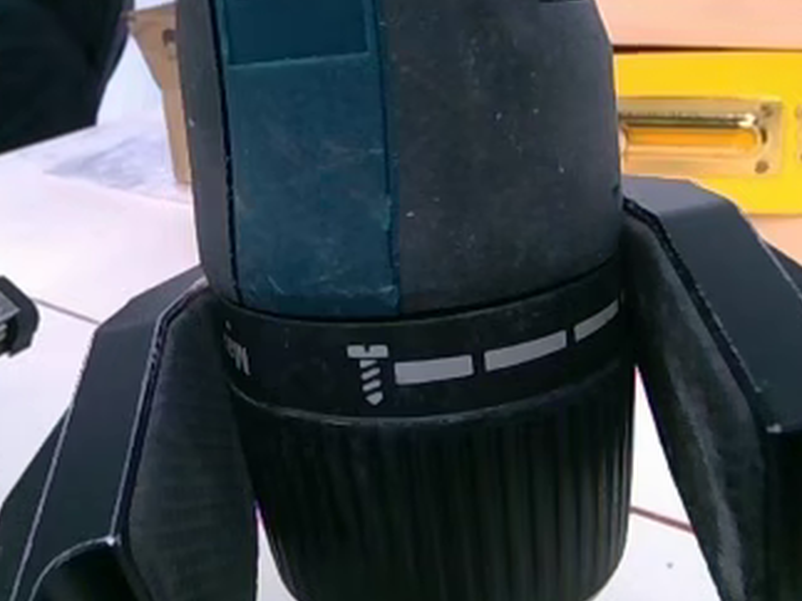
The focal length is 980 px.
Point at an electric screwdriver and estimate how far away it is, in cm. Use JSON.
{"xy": [396, 48], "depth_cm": 7.0}
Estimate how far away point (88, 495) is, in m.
0.064
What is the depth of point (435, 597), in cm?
8.3
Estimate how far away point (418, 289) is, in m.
0.073
